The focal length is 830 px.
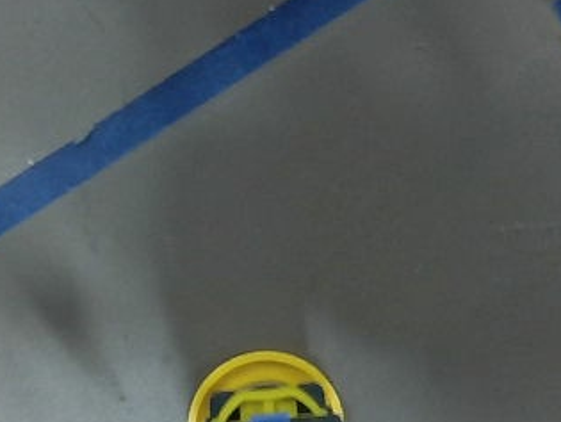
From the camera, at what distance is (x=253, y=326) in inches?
8.23

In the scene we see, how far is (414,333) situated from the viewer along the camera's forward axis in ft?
0.695

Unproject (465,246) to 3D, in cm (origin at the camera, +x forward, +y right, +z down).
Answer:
(20.9, 4.6, 0.9)

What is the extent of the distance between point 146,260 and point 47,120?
0.137 feet

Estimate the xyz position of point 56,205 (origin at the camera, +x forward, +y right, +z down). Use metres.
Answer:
(0.202, -0.055, -0.001)

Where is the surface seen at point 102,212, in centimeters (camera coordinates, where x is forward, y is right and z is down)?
(20.3, -4.4, 0.0)

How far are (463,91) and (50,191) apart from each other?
10.3 centimetres

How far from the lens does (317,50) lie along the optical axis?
0.200 metres

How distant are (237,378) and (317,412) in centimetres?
2.7

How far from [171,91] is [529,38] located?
8.7cm

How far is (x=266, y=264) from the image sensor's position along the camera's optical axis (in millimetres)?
207

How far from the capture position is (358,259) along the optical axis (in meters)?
0.208

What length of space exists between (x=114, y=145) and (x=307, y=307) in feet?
0.204

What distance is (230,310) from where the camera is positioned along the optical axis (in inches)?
8.19

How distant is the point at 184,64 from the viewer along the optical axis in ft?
0.654

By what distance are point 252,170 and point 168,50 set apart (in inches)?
1.38

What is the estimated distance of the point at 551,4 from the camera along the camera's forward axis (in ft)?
0.663

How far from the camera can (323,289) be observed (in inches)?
8.21
